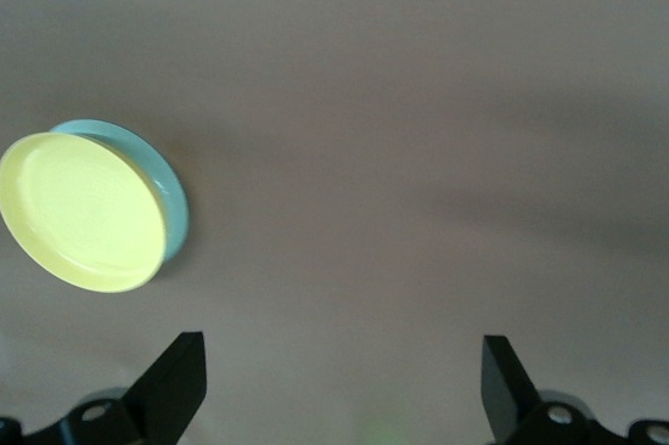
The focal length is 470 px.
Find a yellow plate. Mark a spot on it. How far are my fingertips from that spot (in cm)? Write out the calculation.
Where the fingertips would meet: pixel (349, 347), depth ≈ 16.4 cm
Yellow plate: pixel (78, 210), depth ≈ 51.5 cm
Ahead = object depth − fingertip depth = 51.5 − 16.4 = 35.1 cm
Right of the fingertips ≈ -32.2 cm
Down from the fingertips ≈ -2.1 cm
Distance = √(ahead² + right² + down²) = √(35.1² + (-32.2)² + (-2.1)²) = 47.7 cm
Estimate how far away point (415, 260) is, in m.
0.49
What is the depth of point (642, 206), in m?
0.44
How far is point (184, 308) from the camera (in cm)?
56.4
